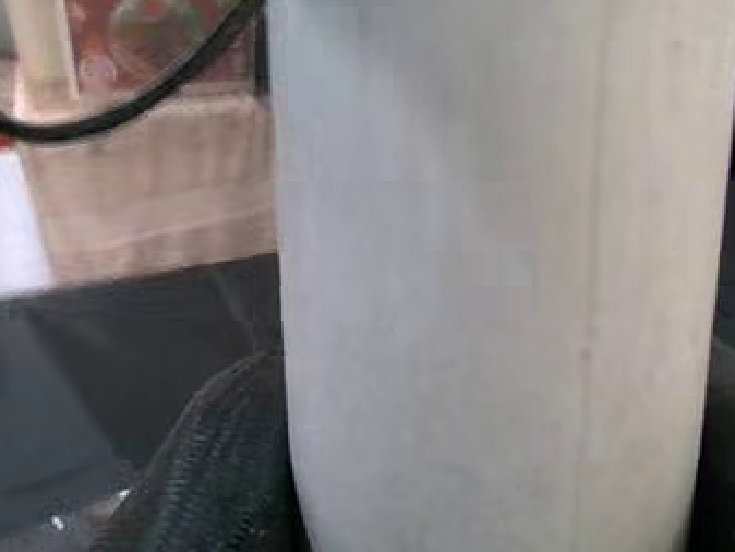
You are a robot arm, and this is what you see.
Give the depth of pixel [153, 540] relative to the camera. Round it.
6 centimetres.
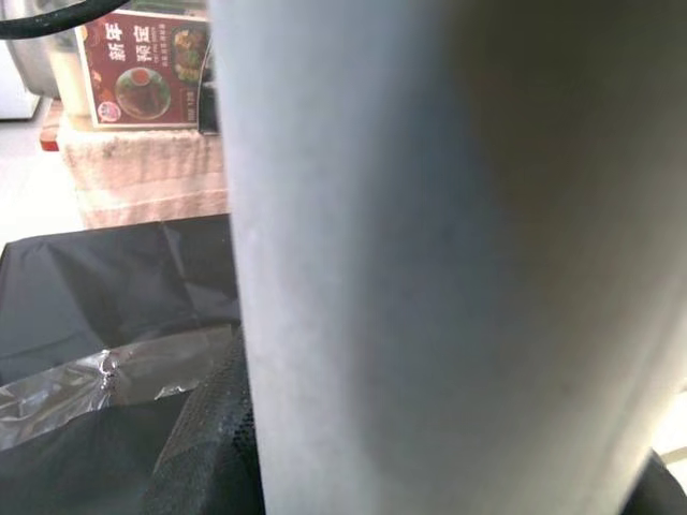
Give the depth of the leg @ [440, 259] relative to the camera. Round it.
5 centimetres.
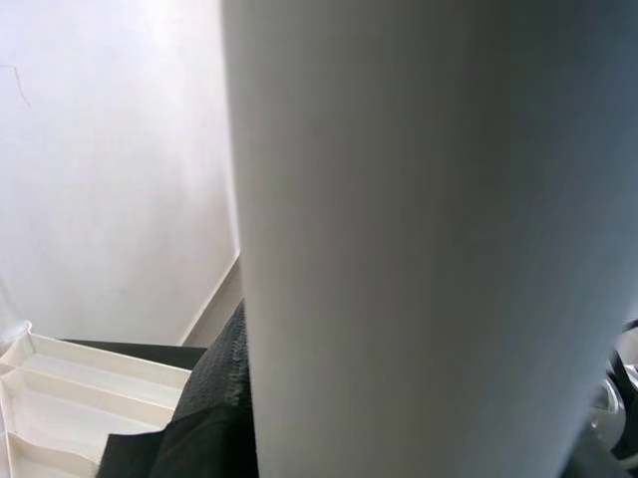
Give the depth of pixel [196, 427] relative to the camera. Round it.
6 centimetres.
